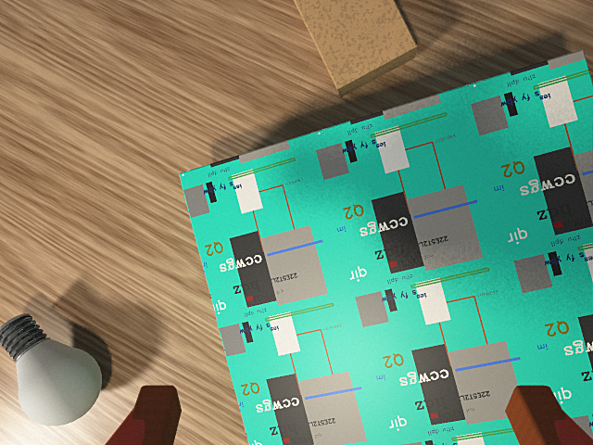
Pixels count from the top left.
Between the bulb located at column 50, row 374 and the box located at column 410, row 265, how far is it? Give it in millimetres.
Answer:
242 millimetres
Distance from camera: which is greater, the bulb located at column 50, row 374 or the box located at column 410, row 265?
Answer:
the bulb
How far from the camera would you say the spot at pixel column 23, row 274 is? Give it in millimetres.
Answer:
346 millimetres
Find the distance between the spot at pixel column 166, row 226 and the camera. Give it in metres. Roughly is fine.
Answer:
0.32 metres
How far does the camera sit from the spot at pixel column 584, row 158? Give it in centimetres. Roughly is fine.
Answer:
22 centimetres
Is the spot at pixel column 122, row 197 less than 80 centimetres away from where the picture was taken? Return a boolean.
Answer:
true
